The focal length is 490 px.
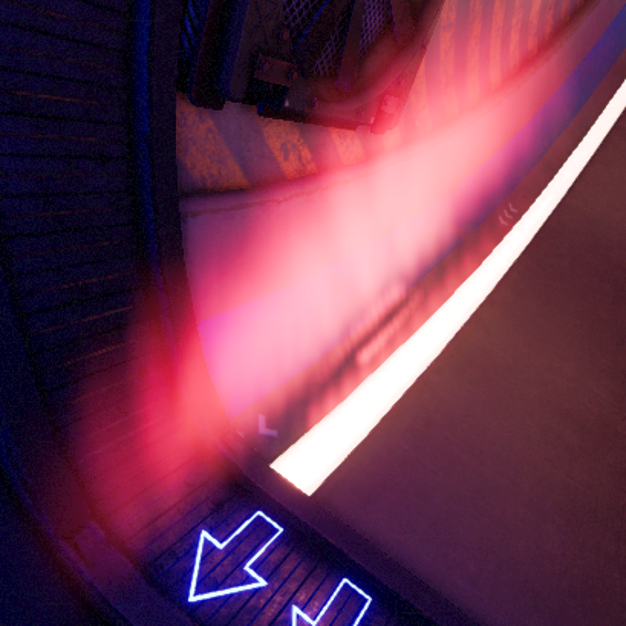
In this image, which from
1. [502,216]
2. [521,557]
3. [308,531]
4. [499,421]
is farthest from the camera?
[502,216]

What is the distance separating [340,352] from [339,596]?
16.1 ft

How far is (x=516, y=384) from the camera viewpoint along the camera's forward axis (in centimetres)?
1140

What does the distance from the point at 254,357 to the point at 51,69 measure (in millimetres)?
4774

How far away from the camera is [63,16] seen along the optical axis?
515cm

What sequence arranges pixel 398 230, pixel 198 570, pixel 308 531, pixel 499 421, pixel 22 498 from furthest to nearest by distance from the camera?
1. pixel 398 230
2. pixel 499 421
3. pixel 308 531
4. pixel 198 570
5. pixel 22 498

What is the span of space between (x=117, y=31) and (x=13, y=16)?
1.04m

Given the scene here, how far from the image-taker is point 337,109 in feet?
28.2

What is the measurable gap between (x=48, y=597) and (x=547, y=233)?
17241mm

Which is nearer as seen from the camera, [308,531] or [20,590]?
[20,590]

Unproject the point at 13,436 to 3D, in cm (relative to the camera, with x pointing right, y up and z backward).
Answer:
(-280, -119, -506)

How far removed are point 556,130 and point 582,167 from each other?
207 cm

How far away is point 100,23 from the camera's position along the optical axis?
17.9ft

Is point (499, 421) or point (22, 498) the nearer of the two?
point (22, 498)

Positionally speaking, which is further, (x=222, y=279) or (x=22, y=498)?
(x=222, y=279)

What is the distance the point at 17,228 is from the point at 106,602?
373 cm

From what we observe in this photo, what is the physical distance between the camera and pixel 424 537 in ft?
24.5

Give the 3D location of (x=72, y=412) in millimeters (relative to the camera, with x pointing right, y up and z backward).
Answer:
(-2600, -1114, -5808)

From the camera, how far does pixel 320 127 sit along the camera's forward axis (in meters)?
10.2

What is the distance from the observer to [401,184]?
491 inches

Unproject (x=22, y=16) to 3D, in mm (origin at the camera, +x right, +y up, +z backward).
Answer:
(-2544, 2649, -4882)

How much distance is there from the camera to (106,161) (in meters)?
5.95

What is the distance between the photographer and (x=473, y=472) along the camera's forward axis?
893cm
